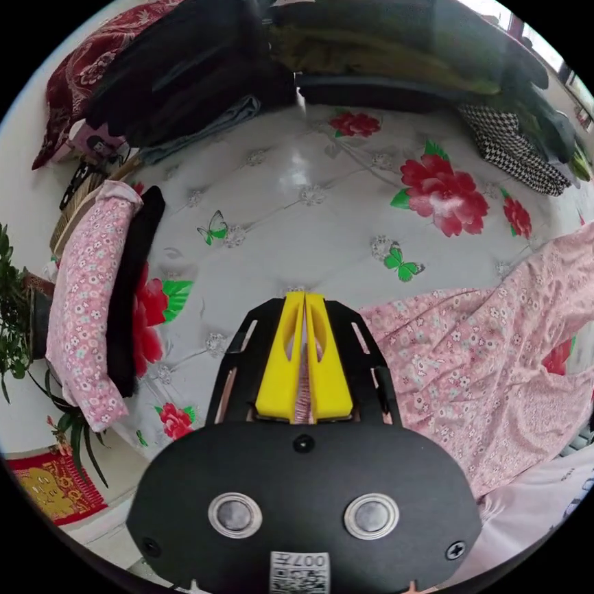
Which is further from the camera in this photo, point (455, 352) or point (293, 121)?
point (293, 121)

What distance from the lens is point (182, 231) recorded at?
0.245 metres

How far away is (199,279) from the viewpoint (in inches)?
9.13

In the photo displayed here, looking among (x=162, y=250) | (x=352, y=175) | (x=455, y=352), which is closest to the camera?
(x=455, y=352)

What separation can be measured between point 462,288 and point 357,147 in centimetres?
23.3

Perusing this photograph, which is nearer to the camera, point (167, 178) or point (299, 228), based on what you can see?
point (299, 228)

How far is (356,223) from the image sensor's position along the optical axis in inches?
8.07

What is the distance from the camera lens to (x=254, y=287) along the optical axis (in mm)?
218

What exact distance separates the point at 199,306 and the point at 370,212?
0.238m

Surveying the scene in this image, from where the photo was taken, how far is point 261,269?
0.717 feet

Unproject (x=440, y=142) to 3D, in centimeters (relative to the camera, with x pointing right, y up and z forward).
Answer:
(22.2, 24.5, 19.0)

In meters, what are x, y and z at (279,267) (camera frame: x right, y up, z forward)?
(-0.020, 0.033, 0.215)

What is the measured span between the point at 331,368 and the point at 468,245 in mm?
242

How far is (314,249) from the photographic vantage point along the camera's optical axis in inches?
8.29

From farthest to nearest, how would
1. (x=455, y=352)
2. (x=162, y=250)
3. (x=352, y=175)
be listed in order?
(x=162, y=250), (x=352, y=175), (x=455, y=352)

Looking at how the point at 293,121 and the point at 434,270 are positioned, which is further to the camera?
the point at 293,121

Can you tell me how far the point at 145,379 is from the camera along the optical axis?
0.784ft

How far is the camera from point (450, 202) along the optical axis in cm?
18.4

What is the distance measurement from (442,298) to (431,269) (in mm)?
35

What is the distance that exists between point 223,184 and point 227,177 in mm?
14

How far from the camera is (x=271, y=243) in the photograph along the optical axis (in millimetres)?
219

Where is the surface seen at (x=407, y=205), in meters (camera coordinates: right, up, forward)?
(0.133, 0.112, 0.196)
